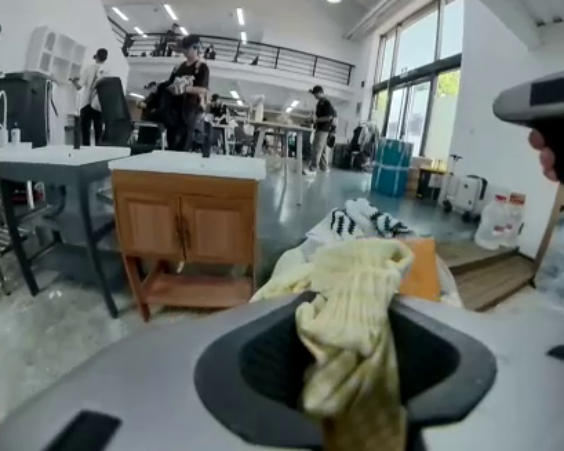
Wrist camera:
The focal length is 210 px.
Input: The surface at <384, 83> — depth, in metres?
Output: 4.457 m
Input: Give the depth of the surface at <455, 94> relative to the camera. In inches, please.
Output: 93.9 in
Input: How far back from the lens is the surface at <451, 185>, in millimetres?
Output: 2075 mm
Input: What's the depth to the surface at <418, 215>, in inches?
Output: 78.4 in
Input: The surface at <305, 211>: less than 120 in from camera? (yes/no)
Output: yes
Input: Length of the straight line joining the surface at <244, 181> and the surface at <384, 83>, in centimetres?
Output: 600.0 cm
